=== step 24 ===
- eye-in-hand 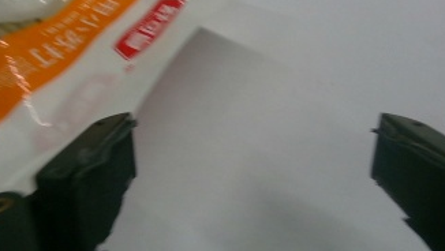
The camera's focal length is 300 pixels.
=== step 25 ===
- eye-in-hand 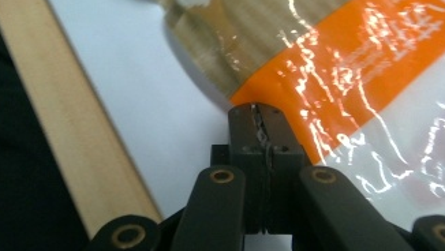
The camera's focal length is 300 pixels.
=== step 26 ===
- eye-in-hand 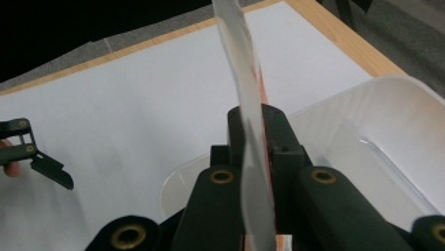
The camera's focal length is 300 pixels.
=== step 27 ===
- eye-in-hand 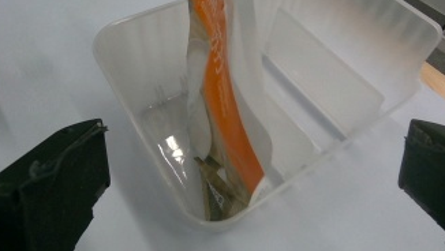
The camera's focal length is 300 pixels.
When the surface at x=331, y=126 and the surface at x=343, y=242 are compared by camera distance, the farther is the surface at x=331, y=126.
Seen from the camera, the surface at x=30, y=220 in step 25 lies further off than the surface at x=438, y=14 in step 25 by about 4 cm.
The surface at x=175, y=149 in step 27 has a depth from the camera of 25 cm.
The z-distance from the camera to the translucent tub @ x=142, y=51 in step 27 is 23 cm.
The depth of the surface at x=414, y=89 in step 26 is 24 cm.
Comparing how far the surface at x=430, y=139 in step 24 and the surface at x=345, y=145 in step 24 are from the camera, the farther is the surface at x=345, y=145 in step 24.
